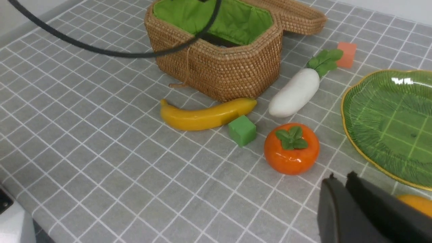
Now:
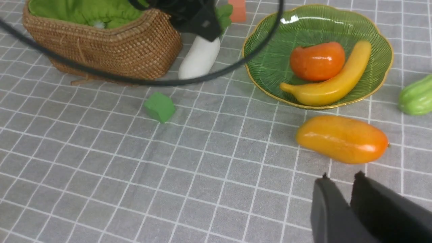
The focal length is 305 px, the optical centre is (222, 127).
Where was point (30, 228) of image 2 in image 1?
[96, 206]
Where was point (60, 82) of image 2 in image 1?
[158, 80]
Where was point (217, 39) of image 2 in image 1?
[317, 80]
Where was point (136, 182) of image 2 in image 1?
[202, 196]
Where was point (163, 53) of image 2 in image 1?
[260, 80]
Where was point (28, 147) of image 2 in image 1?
[115, 131]
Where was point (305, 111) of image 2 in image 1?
[396, 183]
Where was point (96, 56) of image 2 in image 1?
[200, 67]
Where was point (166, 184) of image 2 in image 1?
[229, 209]
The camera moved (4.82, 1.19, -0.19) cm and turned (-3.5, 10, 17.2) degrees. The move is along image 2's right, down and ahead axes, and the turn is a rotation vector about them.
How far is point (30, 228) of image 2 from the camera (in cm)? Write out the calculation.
Same point in image 1: (96, 206)
Lens distortion: small
Without the rotation = (96, 206) rotated by (3.5, -10, -17.2) degrees = (62, 236)
Parallax in x = 62 - 30 = 32 px
Pixels from centre = 62 - 222 = -160 px
Depth = (focal length * move right - pixels from centre * move ahead) / parallax = (305 * 4.82 - (-160) * (-0.19)) / 32 = (1470.1 - 30.4) / 32 = 1439.7 / 32 = 45.0 cm
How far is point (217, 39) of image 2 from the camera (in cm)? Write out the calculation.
Same point in image 1: (317, 80)
Lens distortion: small
Without the rotation = (317, 80) rotated by (3.5, -10, -17.2) degrees = (242, 45)
Parallax in x = 242 - 217 = 25 px
Pixels from centre = 242 - 222 = 20 px
Depth = (focal length * move right - pixels from centre * move ahead) / parallax = (305 * 4.82 - 20 * (-0.19)) / 25 = (1470.1 - (-3.8)) / 25 = 1473.9 / 25 = 59.0 cm
